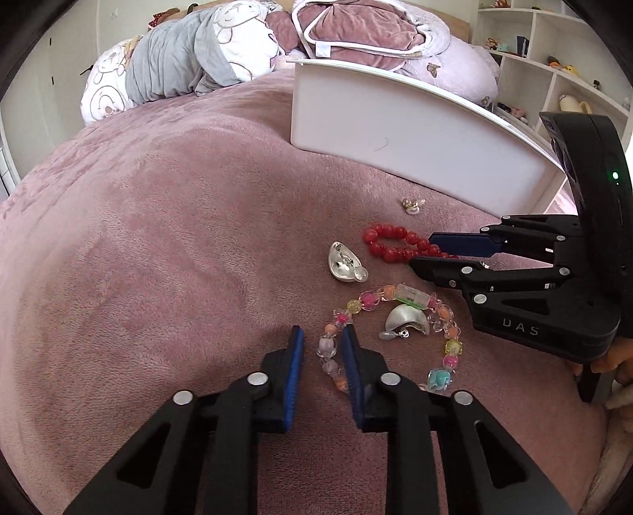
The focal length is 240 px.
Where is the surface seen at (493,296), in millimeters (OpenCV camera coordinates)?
(86, 12, 98)

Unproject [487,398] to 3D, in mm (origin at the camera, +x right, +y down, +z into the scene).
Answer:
(94, 70, 97)

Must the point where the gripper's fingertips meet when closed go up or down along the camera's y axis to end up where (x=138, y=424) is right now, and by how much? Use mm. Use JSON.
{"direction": "down", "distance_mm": 21}

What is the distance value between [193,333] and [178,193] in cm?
9.2

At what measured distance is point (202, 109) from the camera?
0.292 metres

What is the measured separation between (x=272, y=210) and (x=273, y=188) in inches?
0.97

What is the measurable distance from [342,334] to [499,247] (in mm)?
129

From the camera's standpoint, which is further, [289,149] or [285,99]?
[285,99]

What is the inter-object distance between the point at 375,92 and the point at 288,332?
0.201 m

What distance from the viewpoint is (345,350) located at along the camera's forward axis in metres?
0.100

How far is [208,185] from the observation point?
0.142m

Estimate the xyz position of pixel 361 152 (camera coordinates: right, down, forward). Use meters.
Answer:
(0.042, -0.120, 0.219)

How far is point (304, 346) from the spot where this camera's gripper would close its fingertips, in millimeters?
21

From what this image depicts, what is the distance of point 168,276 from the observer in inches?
3.93

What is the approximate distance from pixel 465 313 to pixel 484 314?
0.139 ft

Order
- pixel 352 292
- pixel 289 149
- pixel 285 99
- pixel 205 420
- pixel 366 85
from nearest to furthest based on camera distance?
pixel 205 420 → pixel 352 292 → pixel 366 85 → pixel 289 149 → pixel 285 99

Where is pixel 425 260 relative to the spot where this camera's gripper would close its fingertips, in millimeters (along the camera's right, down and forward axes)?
(69, -43, 16)

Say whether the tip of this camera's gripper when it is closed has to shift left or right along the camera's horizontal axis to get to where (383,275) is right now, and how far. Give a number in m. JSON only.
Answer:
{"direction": "right", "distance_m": 0.040}

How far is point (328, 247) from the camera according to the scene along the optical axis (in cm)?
15.1

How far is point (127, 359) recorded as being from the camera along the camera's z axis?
2.76 inches

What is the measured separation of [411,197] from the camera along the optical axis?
8.27 inches

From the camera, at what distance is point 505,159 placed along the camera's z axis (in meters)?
0.159

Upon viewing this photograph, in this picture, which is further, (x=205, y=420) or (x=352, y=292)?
(x=352, y=292)

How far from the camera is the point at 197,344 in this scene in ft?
0.296

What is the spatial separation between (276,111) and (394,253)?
0.261m

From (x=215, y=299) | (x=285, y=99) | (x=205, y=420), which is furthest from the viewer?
(x=285, y=99)
